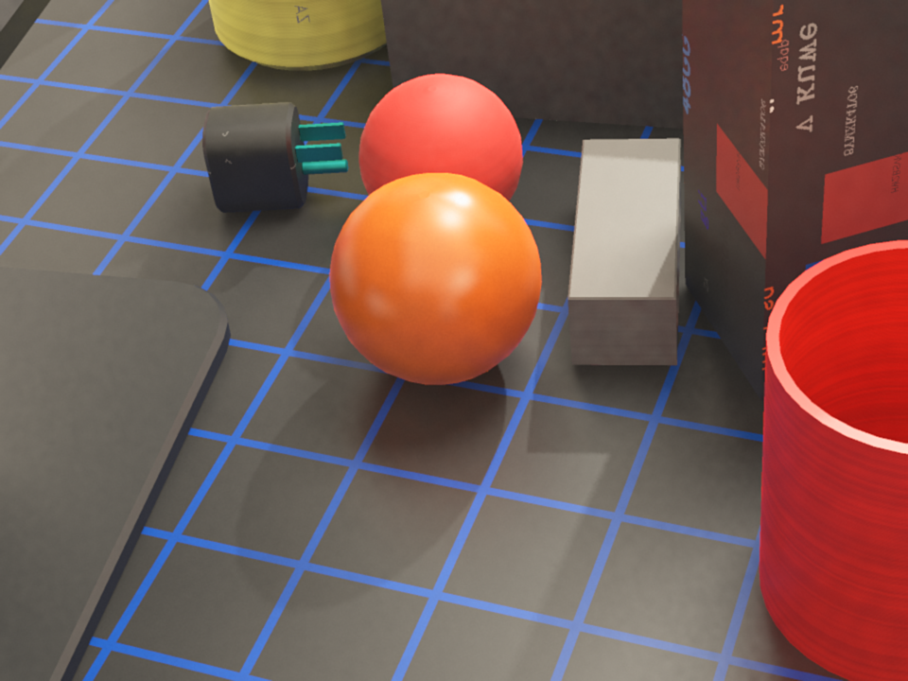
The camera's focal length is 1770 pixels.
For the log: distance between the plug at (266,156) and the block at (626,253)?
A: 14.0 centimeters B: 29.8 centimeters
A
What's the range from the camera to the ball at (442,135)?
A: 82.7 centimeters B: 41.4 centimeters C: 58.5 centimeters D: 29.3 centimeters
C
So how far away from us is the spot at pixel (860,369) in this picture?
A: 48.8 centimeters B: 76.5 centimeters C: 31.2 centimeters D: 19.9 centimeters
A
